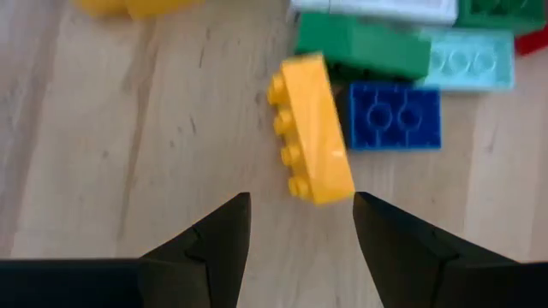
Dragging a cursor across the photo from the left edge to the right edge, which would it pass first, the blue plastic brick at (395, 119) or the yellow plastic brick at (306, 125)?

The yellow plastic brick

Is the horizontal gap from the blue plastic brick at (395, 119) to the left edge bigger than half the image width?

Yes

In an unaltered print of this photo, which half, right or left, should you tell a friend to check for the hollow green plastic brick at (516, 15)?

Right

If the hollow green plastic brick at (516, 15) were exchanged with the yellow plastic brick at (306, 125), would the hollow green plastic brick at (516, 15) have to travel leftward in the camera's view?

Yes

